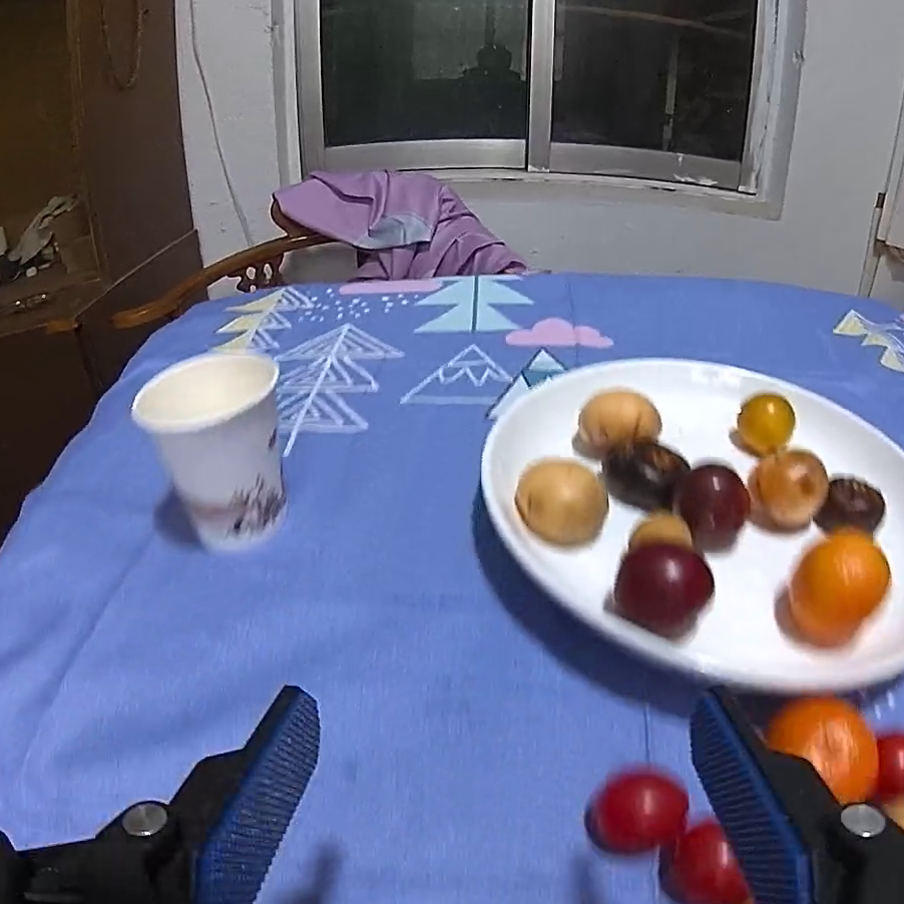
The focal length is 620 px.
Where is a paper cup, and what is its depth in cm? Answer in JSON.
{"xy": [237, 497], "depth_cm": 27.3}
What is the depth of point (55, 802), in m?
0.178
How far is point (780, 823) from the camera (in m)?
0.072
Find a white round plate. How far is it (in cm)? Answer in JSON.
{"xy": [738, 641], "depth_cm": 25.0}
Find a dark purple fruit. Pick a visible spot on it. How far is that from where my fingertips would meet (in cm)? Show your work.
Where the fingertips would meet: at (501, 701), depth ≈ 13.1 cm
Dark purple fruit: at (664, 582), depth ≈ 22.9 cm
Ahead = object depth - fingertip depth = 22.9 - 13.1 = 9.8 cm
Right of the fingertips ≈ 6.2 cm
Down from the fingertips ≈ -1.9 cm
Total distance = √(ahead² + right² + down²) = √(9.8² + 6.2² + (-1.9)²) = 11.8 cm
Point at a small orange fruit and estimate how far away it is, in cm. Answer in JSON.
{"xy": [826, 732], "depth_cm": 18.2}
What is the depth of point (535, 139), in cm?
121.6
